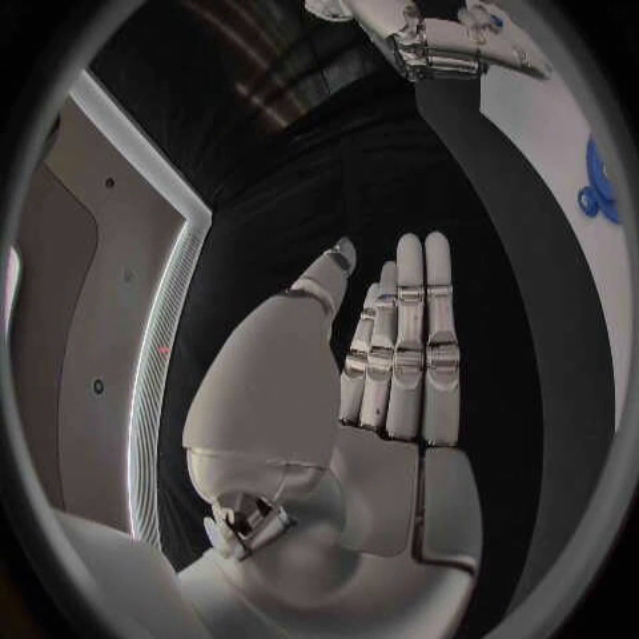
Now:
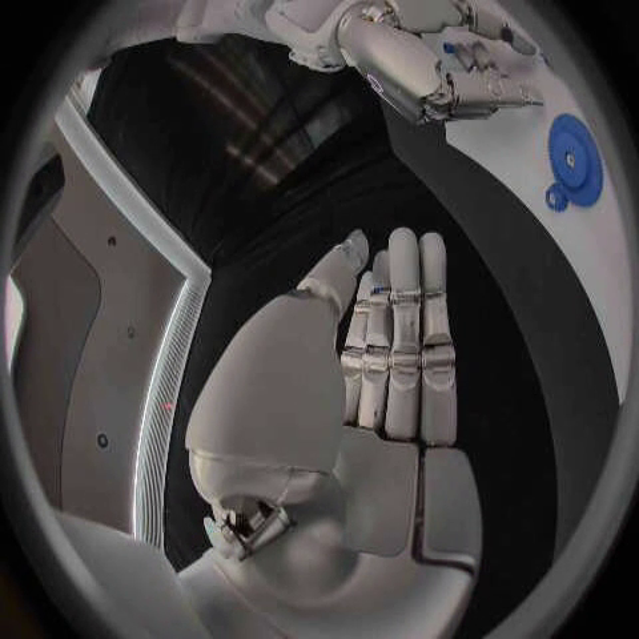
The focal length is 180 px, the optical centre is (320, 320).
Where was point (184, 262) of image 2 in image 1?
[184, 204]
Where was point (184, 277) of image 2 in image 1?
[183, 219]
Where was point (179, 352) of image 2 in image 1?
[176, 295]
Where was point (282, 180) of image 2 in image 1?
[292, 124]
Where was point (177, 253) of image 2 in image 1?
[177, 194]
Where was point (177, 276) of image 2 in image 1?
[176, 217]
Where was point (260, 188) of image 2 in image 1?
[267, 130]
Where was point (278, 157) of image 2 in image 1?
[290, 100]
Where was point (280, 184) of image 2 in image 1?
[288, 128]
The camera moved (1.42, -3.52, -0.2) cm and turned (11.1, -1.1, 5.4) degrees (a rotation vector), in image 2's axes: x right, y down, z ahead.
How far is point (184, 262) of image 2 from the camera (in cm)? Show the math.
In image 1: (184, 204)
Lens distortion: too large to triangulate
Depth by eye ≈ 147.3 cm
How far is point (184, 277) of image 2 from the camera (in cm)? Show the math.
In image 1: (183, 219)
Lens distortion: too large to triangulate
Depth by eye ≈ 154.9 cm
